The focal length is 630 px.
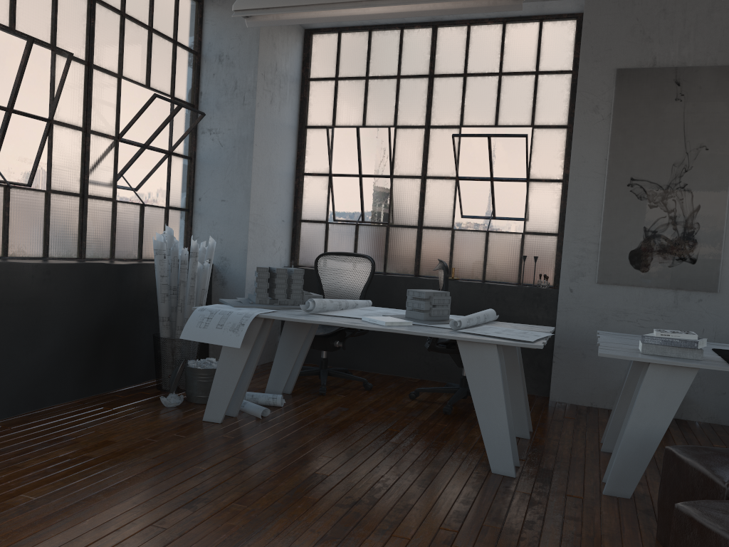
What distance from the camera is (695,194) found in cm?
467

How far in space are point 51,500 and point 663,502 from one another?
249 cm

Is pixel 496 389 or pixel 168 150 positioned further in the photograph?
pixel 168 150

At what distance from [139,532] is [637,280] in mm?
3952

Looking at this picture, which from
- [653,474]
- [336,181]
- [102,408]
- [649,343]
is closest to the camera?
[649,343]

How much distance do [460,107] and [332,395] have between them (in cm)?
276

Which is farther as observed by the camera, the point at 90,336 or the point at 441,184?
the point at 441,184

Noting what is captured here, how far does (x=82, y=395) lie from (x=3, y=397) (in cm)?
61

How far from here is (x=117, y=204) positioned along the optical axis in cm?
470

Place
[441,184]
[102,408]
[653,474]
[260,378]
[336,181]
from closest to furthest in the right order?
1. [653,474]
2. [102,408]
3. [260,378]
4. [441,184]
5. [336,181]

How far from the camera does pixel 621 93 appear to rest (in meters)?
4.82

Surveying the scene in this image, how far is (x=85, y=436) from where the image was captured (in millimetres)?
3425

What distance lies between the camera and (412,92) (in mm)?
5717

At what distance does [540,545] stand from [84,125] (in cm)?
387

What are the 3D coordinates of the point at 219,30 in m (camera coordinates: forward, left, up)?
(5.40, 1.24, 2.23)

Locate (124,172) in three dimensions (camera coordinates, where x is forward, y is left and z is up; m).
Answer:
(5.03, 1.91, 0.95)

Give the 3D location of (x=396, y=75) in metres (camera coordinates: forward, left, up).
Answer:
(5.75, -0.30, 1.96)

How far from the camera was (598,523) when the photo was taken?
2.73 metres

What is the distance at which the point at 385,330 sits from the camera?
11.1 ft

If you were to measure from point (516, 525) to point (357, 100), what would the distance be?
4.33m

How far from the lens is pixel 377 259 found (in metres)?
5.89

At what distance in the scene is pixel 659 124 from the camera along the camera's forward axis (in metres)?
4.73

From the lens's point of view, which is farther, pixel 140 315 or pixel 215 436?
pixel 140 315
